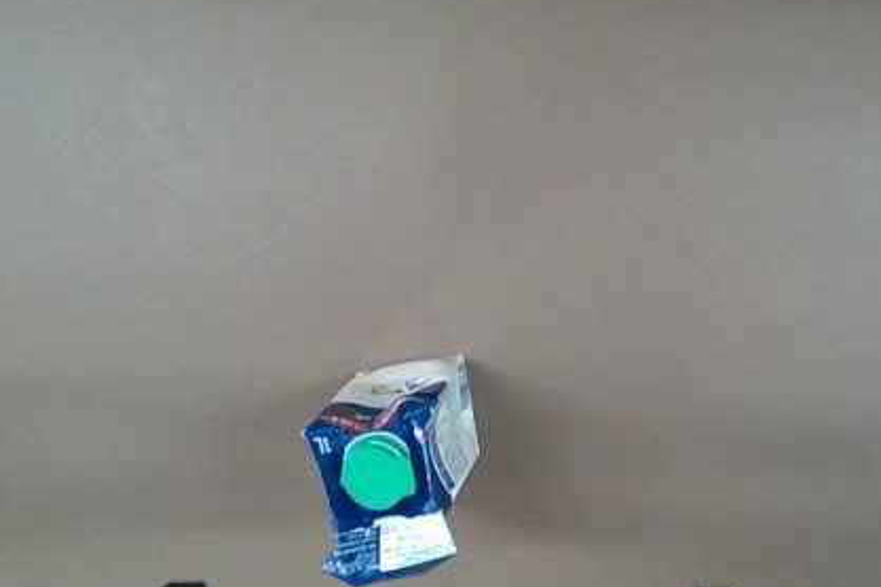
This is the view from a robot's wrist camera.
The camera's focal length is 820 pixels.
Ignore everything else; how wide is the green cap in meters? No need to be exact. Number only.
0.03
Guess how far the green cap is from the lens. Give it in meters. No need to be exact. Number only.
0.35
